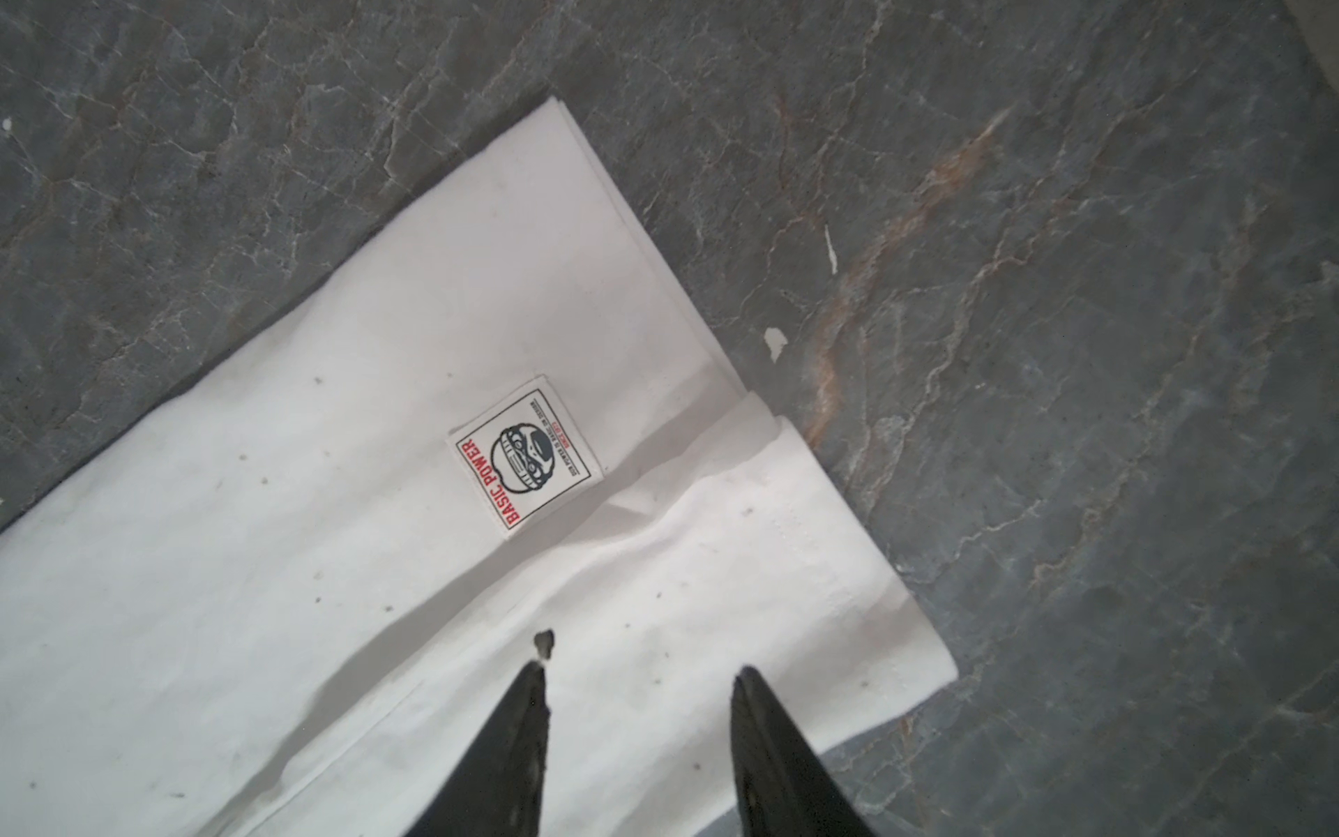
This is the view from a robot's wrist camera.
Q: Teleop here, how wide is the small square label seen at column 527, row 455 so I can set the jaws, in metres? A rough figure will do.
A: Approximately 0.04 m
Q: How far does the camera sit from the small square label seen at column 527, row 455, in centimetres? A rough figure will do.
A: Approximately 17 cm
